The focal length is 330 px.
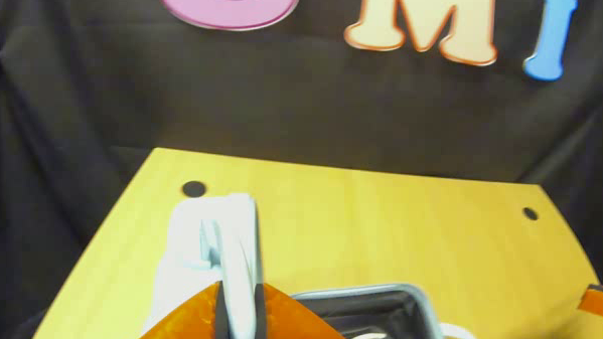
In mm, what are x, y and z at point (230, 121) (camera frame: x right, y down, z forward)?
(-164, -127, 721)

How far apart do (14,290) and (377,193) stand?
3.205 ft

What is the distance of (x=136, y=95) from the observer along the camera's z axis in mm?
657

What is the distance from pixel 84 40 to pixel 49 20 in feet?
0.364

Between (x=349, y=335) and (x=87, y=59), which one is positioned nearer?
(x=349, y=335)

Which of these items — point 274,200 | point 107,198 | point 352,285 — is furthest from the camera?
point 107,198

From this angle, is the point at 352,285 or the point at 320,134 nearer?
the point at 352,285

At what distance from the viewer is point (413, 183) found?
78.3cm

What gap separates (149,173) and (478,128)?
0.822 meters

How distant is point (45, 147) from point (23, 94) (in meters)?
0.180

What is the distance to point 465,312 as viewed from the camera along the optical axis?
0.466 metres

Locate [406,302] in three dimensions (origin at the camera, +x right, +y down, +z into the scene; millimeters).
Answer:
(159, 219, 419)

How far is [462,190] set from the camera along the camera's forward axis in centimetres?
78.7

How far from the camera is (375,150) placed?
79.9 centimetres

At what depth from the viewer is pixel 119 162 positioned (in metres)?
0.795

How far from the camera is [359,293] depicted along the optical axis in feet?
1.324

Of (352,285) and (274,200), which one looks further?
(274,200)

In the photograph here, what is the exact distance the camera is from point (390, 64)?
628 millimetres

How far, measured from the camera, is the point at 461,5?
525 millimetres

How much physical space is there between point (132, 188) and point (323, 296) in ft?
1.511

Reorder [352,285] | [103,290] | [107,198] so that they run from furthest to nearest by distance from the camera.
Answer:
[107,198], [352,285], [103,290]

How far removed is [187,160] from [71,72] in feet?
1.257

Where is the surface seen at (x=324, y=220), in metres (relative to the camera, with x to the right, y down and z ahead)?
(0.047, 0.115, 0.627)
